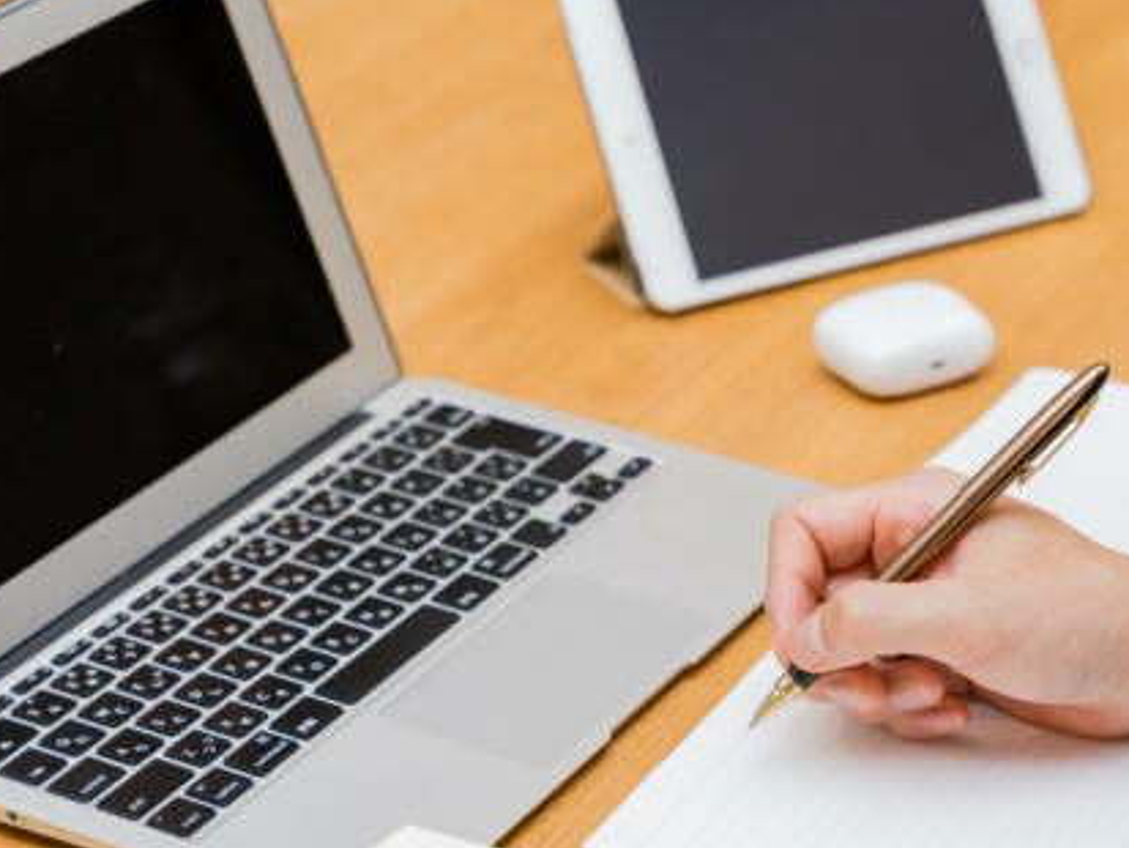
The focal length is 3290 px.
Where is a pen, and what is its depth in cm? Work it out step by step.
Pixel: (974, 501)
Endpoints: (750, 723), (1105, 367)
Span in the image = sqrt((1105 - 750)**2 + (723 - 367)**2) = 503 px
Actual span ~ 14.1 cm
Depth = focal length * actual span / span in the image = 3290 * 14.1 / 503 = 92.2 cm
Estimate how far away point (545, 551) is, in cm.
101.9
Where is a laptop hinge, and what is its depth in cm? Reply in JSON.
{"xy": [143, 570], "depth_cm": 101.2}
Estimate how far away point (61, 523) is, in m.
0.989
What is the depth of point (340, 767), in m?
0.931
